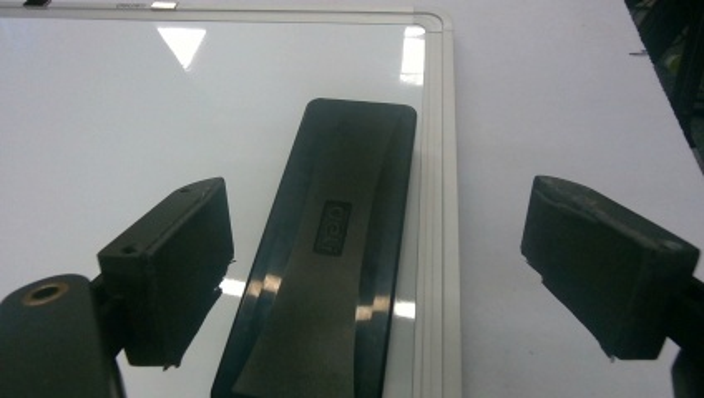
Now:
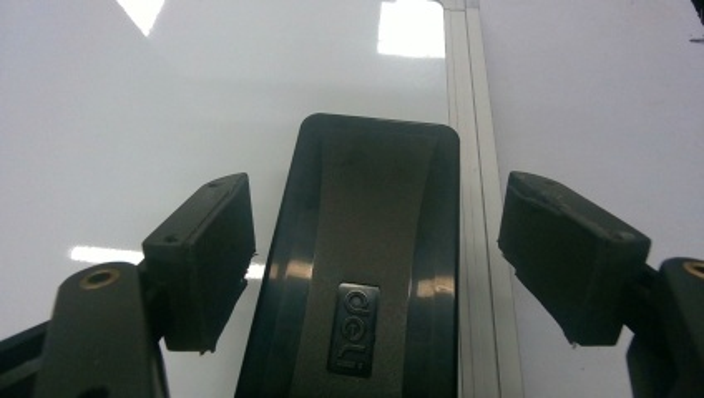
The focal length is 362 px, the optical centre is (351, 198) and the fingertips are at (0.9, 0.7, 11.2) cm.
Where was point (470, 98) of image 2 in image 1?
[440, 105]
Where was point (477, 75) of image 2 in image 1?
[447, 84]
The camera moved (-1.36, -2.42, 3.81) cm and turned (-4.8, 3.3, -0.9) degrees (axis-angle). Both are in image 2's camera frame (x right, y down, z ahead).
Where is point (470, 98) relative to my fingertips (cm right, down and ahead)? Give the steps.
Same point in image 1: (440, 105)
Lens distortion: small
Corrected for the turn = (440, 105) rotated by (4.8, -3.3, 0.9) degrees = (422, 75)
Disparity in x = 422 - 470 = -48 px
Pixels from centre = 422 - 351 = 71 px
Depth = (focal length × move right - pixels from centre × move ahead) / disparity = (362 × (-1.36) - 71 × 3.81) / (-48) = (-492.32 - 270.51) / (-48) = -762.83 / (-48) = 15.9 cm
Right of the camera = (x - centre x) × depth / focal length = (470 - 351) × 15.9 / 362 = 5.2 cm
Down from the camera = (y - centre y) × depth / focal length = (98 - 198) × 15.9 / 362 = -4.4 cm
Offset = (right, down, depth) - fingertips = (5.2, -4.4, 15.9) - (0.9, 0.7, 11.2) = (4.3, -5.1, 4.7) cm
Would closing now pinch that exact spot? no
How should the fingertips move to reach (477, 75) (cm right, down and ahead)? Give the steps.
Same point in image 1: (447, 84)
Lens distortion: small
Corrected for the turn = (447, 84) rotated by (4.8, -3.3, 0.9) degrees = (430, 53)
Disparity in x = 430 - 477 = -47 px
Pixels from centre = 430 - 351 = 79 px
Depth = (focal length × move right - pixels from centre × move ahead) / disparity = (362 × (-1.36) - 79 × 3.81) / (-47) = (-492.32 - 300.99) / (-47) = -793.31 / (-47) = 16.9 cm
Right of the camera = (x - centre x) × depth / focal length = (477 - 351) × 16.9 / 362 = 5.9 cm
Down from the camera = (y - centre y) × depth / focal length = (75 - 198) × 16.9 / 362 = -5.7 cm
Offset = (right, down, depth) - fingertips = (5.9, -5.7, 16.9) - (0.9, 0.7, 11.2) = (5.0, -6.4, 5.7) cm
Would closing now pinch that exact spot? no
